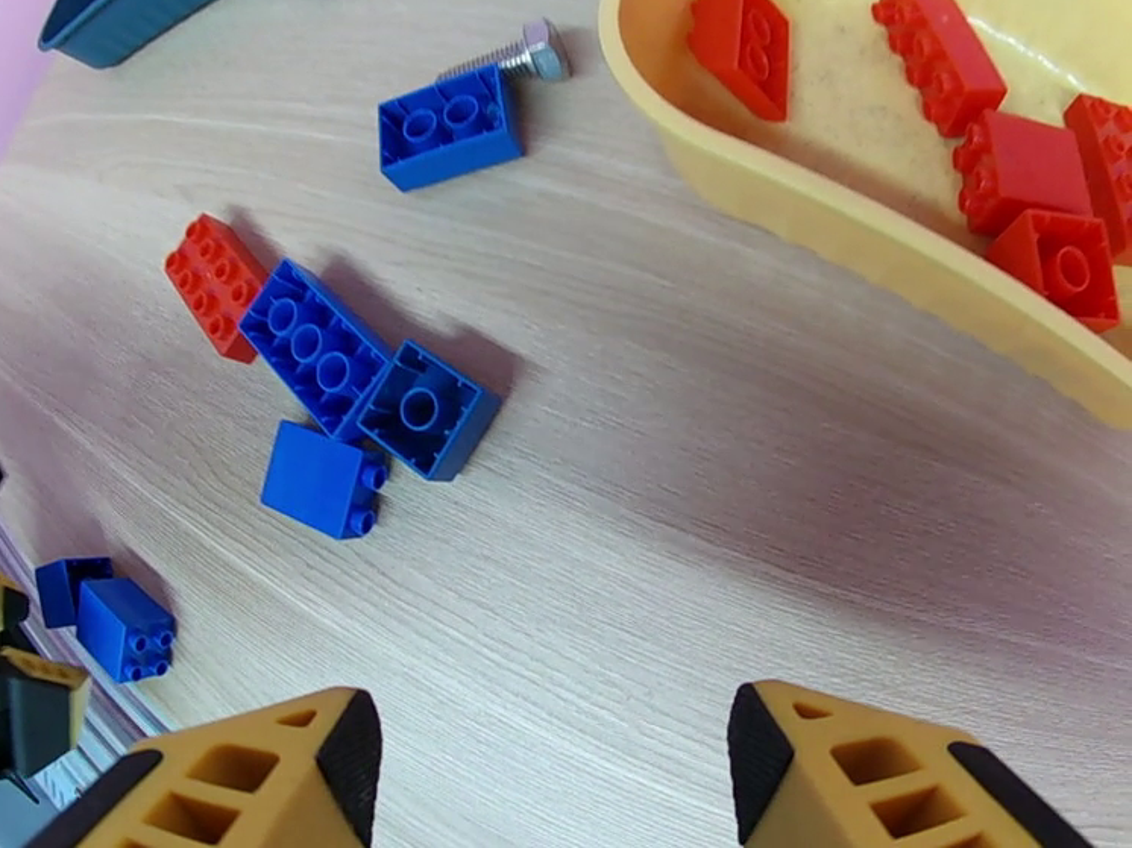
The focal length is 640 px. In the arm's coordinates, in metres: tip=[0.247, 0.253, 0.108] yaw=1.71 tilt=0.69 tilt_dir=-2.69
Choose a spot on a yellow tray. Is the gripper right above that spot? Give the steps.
Yellow tray: pixel (859, 164)
Where the gripper would land: (634, 619)
Error right in the picture ~ 0.084 m
Error up in the picture ~ 0.143 m
Picture right, in the arm's axes = (cos(yaw), sin(yaw)) = (cos(1.71), sin(1.71)) = (-0.139, 0.990)
Picture up, in the arm's axes = (-sin(yaw), cos(yaw)) = (-0.990, -0.139)
Move = error right * picture right + error up * picture up = 0.084 * (-0.139, 0.990) + 0.143 * (-0.990, -0.139) = (-0.153, 0.063) m
Goal = tip + move = (0.247, 0.253) + (-0.153, 0.063) = (0.094, 0.316) m
Distance to move = sqrt((-0.153)**2 + 0.063**2) = 0.165 m
Lined up (within 0.02 m)? 0.165 >= 0.02, so no
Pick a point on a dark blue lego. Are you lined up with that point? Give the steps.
Dark blue lego: pixel (451, 129)
Where the gripper would land: (634, 619)
Error right in the picture ~ -0.055 m
Error up in the picture ~ 0.163 m
Picture right, in the arm's axes = (cos(yaw), sin(yaw)) = (cos(1.71), sin(1.71)) = (-0.139, 0.990)
Picture up, in the arm's axes = (-sin(yaw), cos(yaw)) = (-0.990, -0.139)
Move = error right * picture right + error up * picture up = -0.055 * (-0.139, 0.990) + 0.163 * (-0.990, -0.139) = (-0.154, -0.077) m
Goal = tip + move = (0.247, 0.253) + (-0.154, -0.077) = (0.093, 0.176) m
Distance to move = sqrt((-0.154)**2 + (-0.077)**2) = 0.172 m
Lined up (within 0.02 m)? 0.172 >= 0.02, so no
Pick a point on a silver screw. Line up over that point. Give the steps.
Silver screw: pixel (539, 55)
Where the gripper would land: (634, 619)
Error right in the picture ~ -0.022 m
Error up in the picture ~ 0.189 m
Picture right, in the arm's axes = (cos(yaw), sin(yaw)) = (cos(1.71), sin(1.71)) = (-0.139, 0.990)
Picture up, in the arm's axes = (-sin(yaw), cos(yaw)) = (-0.990, -0.139)
Move = error right * picture right + error up * picture up = -0.022 * (-0.139, 0.990) + 0.189 * (-0.990, -0.139) = (-0.184, -0.048) m
Goal = tip + move = (0.247, 0.253) + (-0.184, -0.048) = (0.063, 0.205) m
Distance to move = sqrt((-0.184)**2 + (-0.048)**2) = 0.190 m
Already lined up (within 0.02 m)? 0.190 >= 0.02, so no
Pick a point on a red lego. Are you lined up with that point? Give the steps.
Red lego: pixel (738, 38)
Where the gripper would land: (634, 619)
Error right in the picture ~ 0.045 m
Error up in the picture ~ 0.170 m
Picture right, in the arm's axes = (cos(yaw), sin(yaw)) = (cos(1.71), sin(1.71)) = (-0.139, 0.990)
Picture up, in the arm's axes = (-sin(yaw), cos(yaw)) = (-0.990, -0.139)
Move = error right * picture right + error up * picture up = 0.045 * (-0.139, 0.990) + 0.170 * (-0.990, -0.139) = (-0.175, 0.021) m
Goal = tip + move = (0.247, 0.253) + (-0.175, 0.021) = (0.072, 0.274) m
Distance to move = sqrt((-0.175)**2 + 0.021**2) = 0.176 m
Lined up (within 0.02 m)? 0.176 >= 0.02, so no
